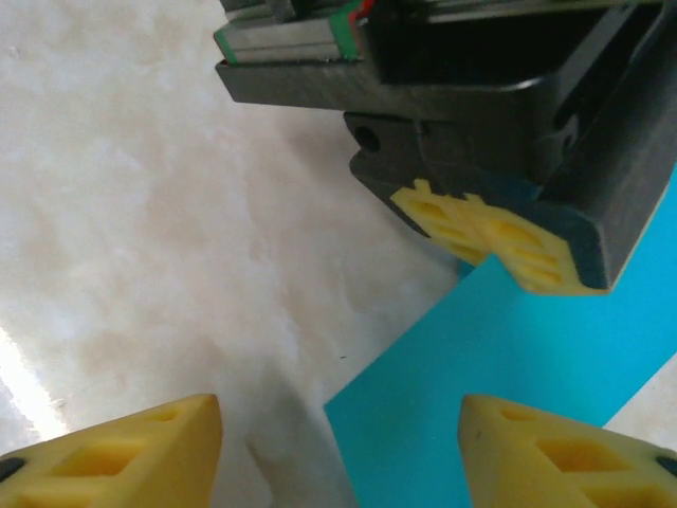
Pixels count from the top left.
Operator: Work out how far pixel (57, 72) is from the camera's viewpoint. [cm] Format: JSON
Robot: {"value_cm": 13.4}
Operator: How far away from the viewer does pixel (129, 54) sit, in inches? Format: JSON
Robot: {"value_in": 5.6}
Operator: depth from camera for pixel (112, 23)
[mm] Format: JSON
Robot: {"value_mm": 143}
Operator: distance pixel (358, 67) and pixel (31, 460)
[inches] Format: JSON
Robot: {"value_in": 3.1}
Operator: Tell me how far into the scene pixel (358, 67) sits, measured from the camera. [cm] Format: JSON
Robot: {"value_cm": 6.1}
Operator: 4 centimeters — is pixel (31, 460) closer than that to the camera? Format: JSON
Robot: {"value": false}
